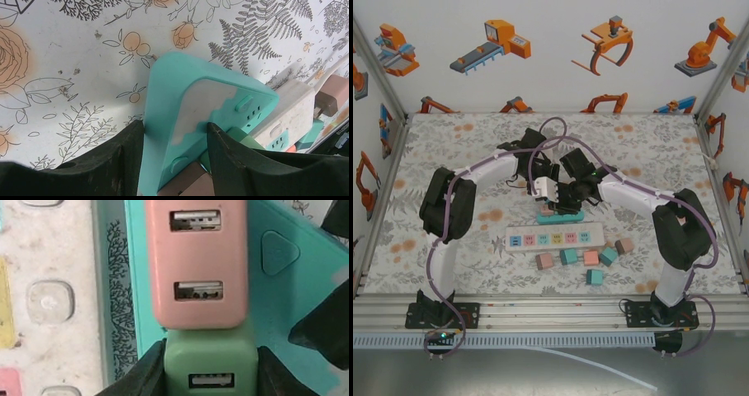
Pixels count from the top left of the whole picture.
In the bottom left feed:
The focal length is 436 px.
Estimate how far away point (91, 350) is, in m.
0.17
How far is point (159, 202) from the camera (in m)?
0.11
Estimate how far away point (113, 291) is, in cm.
19.1
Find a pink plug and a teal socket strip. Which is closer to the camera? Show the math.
Pink plug: at (194, 250), depth ≈ 10.8 cm
Teal socket strip: at (305, 272), depth ≈ 15.8 cm
Comparison: 10.8 < 15.8
Answer: pink plug
